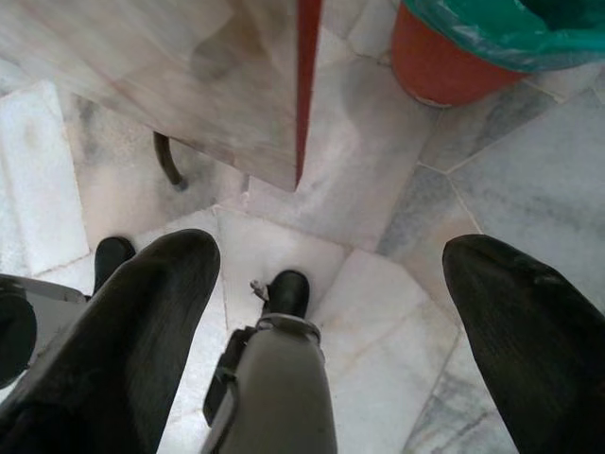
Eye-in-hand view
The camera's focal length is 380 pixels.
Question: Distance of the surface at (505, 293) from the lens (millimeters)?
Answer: Roughly 75 millimeters from the viewpoint.

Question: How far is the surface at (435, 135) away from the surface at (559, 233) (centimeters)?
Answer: approx 25.6 centimeters

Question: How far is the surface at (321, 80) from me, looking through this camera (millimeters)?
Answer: Approximately 616 millimeters.

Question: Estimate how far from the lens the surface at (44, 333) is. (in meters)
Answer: The depth is 0.344 meters.

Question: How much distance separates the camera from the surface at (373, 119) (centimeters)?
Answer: Its depth is about 61.5 centimeters.

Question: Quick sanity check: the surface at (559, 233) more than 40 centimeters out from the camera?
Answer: yes

